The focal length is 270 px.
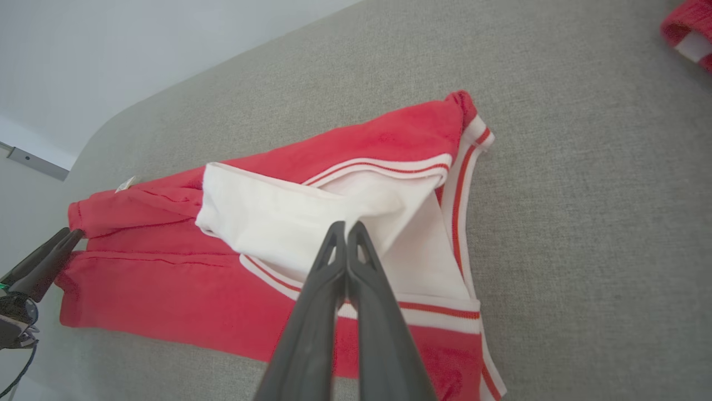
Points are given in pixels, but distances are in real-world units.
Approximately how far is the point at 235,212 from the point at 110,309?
21.0cm

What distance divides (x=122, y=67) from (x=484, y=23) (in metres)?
0.781

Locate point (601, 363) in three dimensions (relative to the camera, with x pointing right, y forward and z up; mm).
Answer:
(115, 122, -67)

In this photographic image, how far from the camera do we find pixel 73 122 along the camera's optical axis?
0.774 metres

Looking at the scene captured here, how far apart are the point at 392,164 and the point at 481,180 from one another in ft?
0.198

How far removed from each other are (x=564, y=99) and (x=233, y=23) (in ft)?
1.952

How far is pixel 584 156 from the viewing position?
152 millimetres

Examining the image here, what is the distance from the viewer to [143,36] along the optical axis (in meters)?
0.548

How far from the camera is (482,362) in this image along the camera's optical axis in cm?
13.1

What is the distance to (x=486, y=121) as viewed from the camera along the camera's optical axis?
181mm

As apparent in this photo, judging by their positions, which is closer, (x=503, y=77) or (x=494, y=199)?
(x=494, y=199)

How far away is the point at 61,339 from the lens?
30.5 cm

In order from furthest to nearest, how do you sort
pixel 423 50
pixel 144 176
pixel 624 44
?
pixel 144 176
pixel 423 50
pixel 624 44

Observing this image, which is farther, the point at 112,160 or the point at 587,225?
the point at 112,160

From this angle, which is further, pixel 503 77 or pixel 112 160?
pixel 112 160

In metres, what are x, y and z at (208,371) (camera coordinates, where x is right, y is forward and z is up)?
(-0.112, 0.206, -0.116)

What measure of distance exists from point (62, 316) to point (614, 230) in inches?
19.72

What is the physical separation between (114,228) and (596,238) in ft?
1.374

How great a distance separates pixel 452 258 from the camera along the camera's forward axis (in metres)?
0.152

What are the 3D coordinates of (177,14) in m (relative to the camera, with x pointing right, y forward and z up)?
(-0.341, 0.510, 0.394)

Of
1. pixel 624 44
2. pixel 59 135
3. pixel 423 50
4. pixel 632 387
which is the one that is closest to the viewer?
pixel 632 387

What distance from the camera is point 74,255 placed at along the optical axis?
11.81 inches

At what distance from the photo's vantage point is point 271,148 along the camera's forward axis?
25.3 cm
